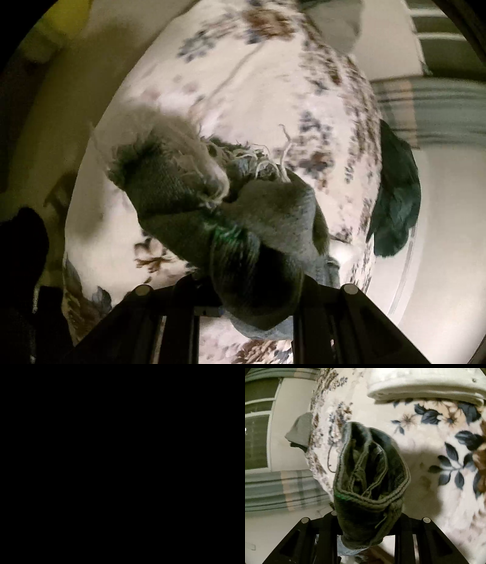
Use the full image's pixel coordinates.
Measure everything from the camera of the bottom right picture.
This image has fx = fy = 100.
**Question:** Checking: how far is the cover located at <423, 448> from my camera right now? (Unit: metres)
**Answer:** About 0.147 metres.

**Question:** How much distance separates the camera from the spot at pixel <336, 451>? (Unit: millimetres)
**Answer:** I'd say 381 millimetres.

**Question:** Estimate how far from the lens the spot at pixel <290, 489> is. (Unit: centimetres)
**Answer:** Approximately 116.4 centimetres.

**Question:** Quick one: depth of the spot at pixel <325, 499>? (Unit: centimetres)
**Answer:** Close to 156.6 centimetres.

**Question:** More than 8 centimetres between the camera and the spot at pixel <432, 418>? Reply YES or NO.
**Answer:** YES

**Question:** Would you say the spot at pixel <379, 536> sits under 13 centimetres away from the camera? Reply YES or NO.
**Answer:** YES

